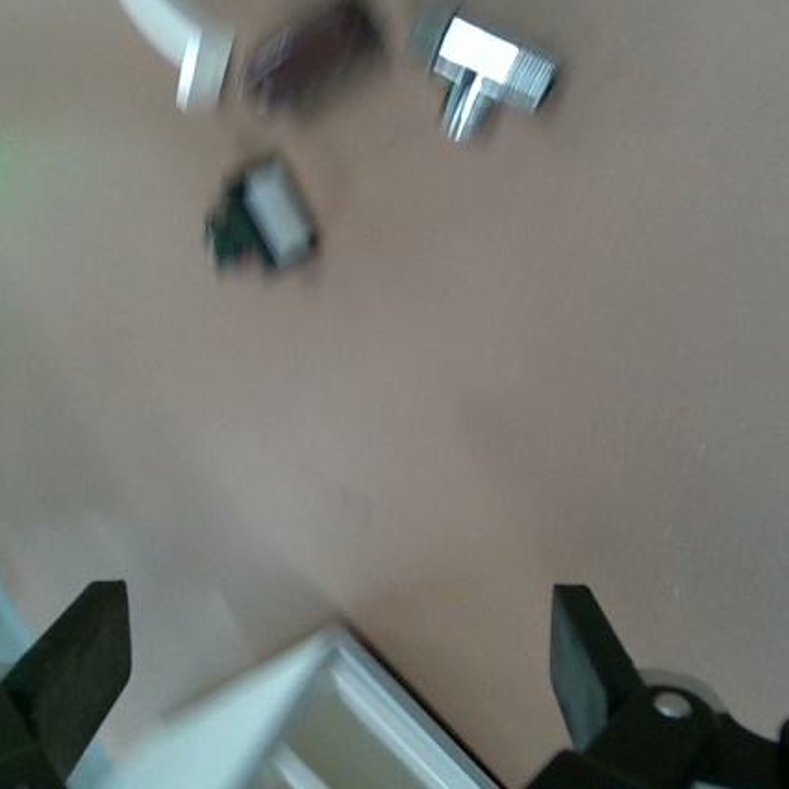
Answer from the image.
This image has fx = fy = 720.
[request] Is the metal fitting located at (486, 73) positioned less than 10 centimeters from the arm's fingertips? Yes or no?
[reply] no
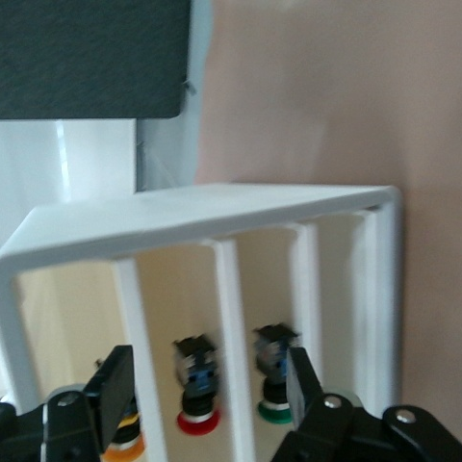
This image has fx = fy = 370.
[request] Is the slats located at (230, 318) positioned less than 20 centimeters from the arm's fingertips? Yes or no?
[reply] yes
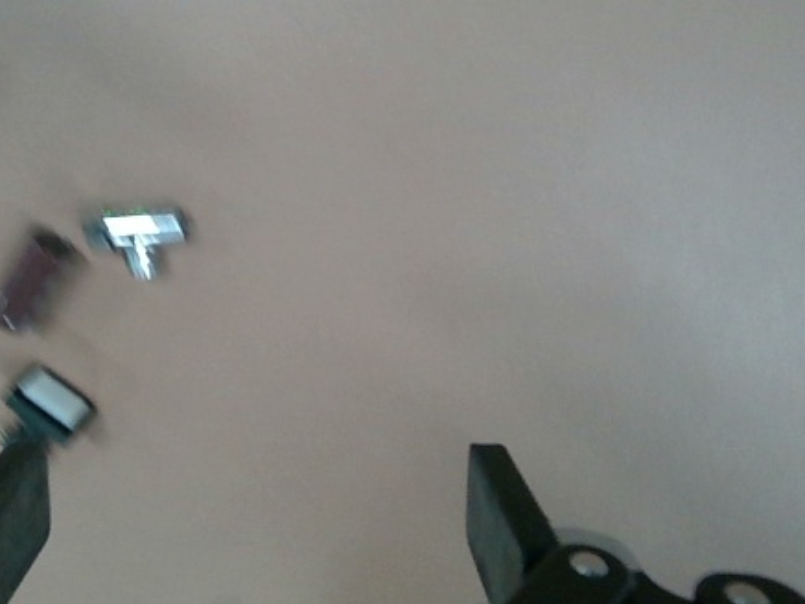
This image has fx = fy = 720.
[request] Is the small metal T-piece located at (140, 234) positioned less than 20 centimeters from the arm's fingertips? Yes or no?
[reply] no
